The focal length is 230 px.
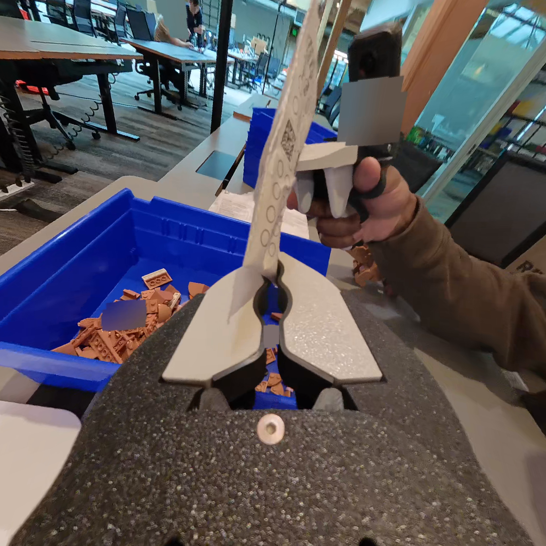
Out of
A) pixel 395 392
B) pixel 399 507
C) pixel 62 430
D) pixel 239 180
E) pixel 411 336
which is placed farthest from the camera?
pixel 239 180

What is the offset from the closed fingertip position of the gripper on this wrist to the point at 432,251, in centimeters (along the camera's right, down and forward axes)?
(19.9, -1.7, 14.0)

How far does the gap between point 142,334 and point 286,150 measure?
10.02 inches

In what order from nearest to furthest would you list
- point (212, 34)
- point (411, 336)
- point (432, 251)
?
point (432, 251), point (411, 336), point (212, 34)

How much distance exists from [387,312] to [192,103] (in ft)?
16.730

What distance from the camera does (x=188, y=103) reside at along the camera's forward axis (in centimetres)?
404.2

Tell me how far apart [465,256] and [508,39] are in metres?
4.665

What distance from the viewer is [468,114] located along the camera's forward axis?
2853mm

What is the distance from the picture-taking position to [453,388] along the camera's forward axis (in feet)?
1.093

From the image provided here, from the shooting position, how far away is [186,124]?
3.409m

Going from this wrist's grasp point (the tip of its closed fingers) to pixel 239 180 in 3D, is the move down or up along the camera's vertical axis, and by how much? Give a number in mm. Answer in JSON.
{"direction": "up", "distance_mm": 315}

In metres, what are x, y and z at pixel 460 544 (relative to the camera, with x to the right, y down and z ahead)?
(0.030, 0.043, 0.036)

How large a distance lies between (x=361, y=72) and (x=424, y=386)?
0.272m

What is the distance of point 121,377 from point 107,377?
146mm

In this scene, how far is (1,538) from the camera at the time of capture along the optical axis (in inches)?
5.85

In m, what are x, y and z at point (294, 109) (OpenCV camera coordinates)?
(0.008, -0.058, 0.081)

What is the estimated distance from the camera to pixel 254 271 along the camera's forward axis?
105mm

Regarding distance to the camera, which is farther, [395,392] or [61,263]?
[61,263]

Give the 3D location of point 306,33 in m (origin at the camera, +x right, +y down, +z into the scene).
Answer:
(0.011, -0.080, 0.076)

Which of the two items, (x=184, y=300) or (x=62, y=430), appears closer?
(x=62, y=430)

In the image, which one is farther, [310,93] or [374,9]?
[374,9]

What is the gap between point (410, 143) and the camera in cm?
92.4

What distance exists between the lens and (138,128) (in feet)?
9.279

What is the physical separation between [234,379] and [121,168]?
2.612 meters

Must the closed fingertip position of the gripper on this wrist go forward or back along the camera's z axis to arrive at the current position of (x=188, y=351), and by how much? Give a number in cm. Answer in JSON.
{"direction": "back", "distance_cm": 7.3}

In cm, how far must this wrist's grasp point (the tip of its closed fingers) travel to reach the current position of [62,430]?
22.9

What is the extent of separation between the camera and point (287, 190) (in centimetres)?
9.4
